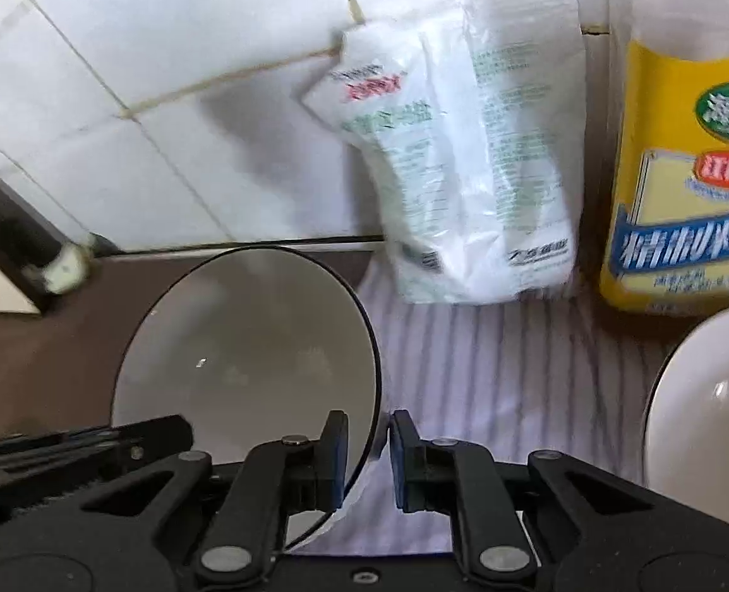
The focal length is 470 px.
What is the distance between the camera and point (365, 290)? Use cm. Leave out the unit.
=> 26.0
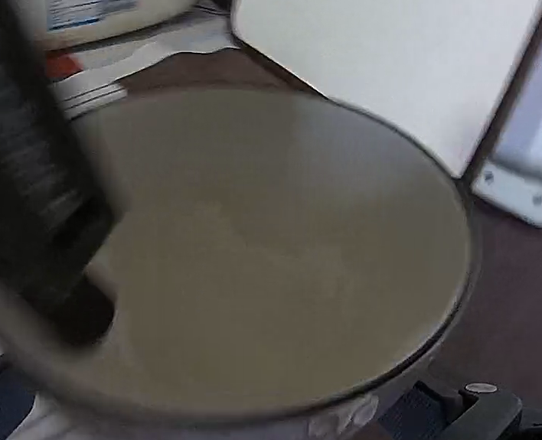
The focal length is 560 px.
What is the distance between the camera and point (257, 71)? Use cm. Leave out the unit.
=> 45.9
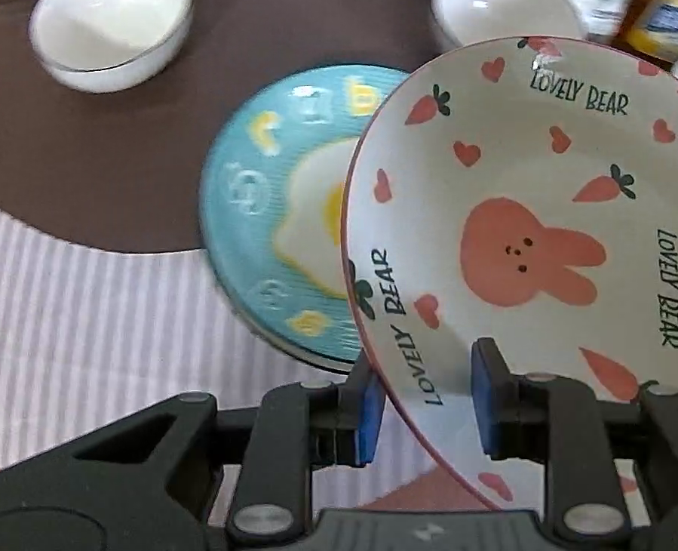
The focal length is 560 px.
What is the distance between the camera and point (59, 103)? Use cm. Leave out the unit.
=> 36.8
